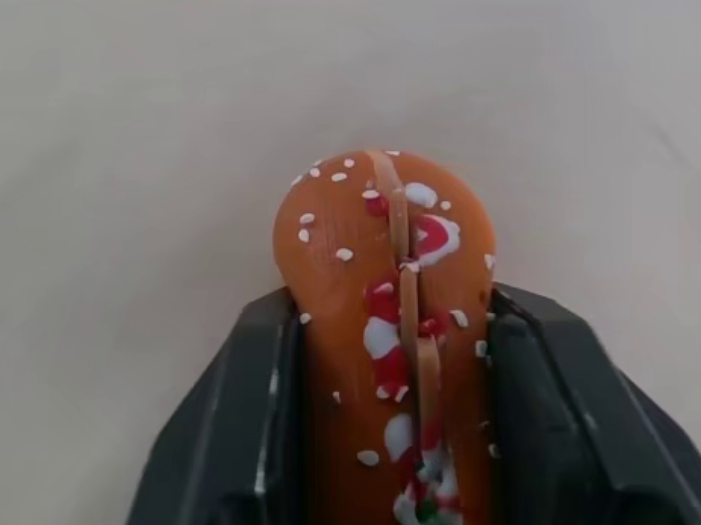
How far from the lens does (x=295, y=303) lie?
8.5cm

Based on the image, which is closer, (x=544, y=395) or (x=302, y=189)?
(x=544, y=395)

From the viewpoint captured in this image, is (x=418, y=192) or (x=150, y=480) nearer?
(x=150, y=480)

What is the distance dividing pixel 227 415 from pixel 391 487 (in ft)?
0.073

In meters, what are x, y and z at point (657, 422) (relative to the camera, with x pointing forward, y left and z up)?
(0.063, -0.032, -0.017)

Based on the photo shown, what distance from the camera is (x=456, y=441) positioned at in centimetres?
7.3

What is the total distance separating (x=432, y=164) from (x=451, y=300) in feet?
0.082

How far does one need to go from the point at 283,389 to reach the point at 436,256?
30mm

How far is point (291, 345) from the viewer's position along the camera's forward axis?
74 mm

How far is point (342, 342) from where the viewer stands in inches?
3.03

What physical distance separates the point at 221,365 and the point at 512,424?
3.4 cm

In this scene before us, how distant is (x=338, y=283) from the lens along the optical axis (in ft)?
0.267

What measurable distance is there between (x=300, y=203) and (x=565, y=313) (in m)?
0.040

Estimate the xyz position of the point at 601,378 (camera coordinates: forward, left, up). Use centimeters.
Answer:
(6.5, -2.7, -1.3)

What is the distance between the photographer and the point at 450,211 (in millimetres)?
88

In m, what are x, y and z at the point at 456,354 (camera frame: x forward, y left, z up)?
(0.077, -0.013, -0.012)

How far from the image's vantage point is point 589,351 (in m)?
0.069

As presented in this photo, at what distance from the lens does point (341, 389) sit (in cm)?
7.5

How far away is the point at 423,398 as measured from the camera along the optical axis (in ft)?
0.238
